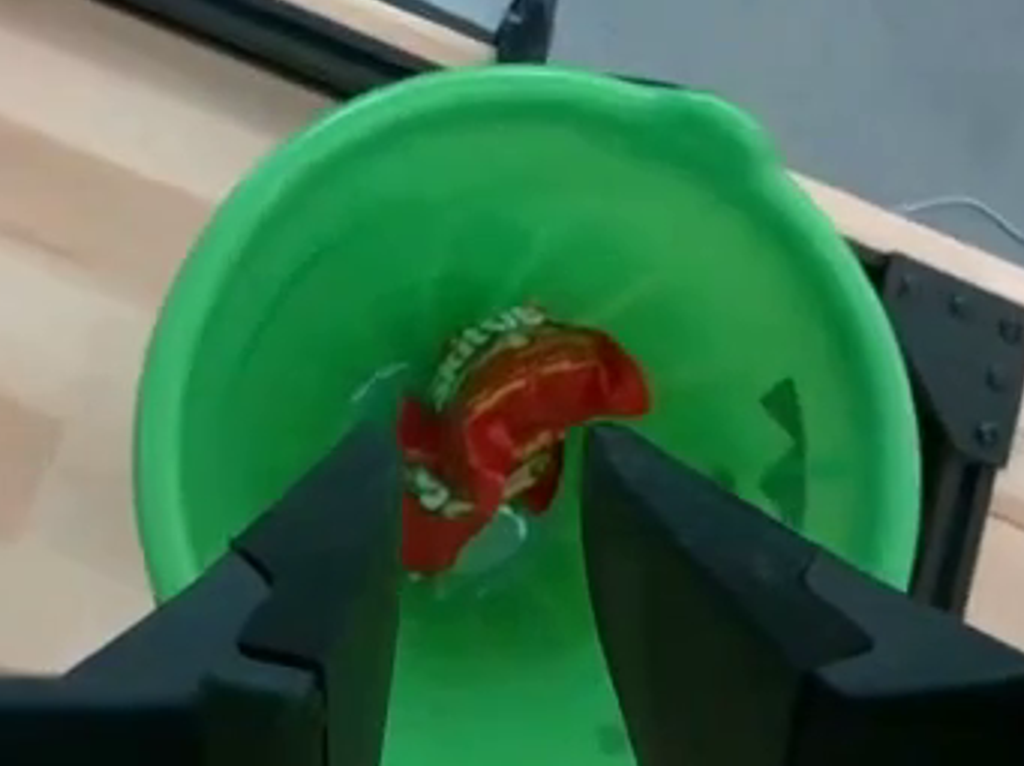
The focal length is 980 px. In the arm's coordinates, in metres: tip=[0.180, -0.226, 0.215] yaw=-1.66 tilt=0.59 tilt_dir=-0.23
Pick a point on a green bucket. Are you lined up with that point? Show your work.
Green bucket: pixel (337, 259)
Spot straight below the gripper: (392, 520)
Error right in the picture: about -0.021 m
Error up in the picture: about 0.064 m
Picture right, in the arm's axes = (cos(yaw), sin(yaw)) = (cos(-1.66), sin(-1.66)) = (-0.089, -0.996)
Picture up, in the arm's axes = (-sin(yaw), cos(yaw)) = (0.996, -0.089)
Move = error right * picture right + error up * picture up = -0.021 * (-0.089, -0.996) + 0.064 * (0.996, -0.089) = (0.066, 0.015) m
New position = tip + move = (0.180, -0.226) + (0.066, 0.015) = (0.246, -0.211) m
Distance to move = sqrt(0.066^2 + 0.015^2) = 0.068 m
Lined up (within 0.02 m)? 0.068 >= 0.02, so no
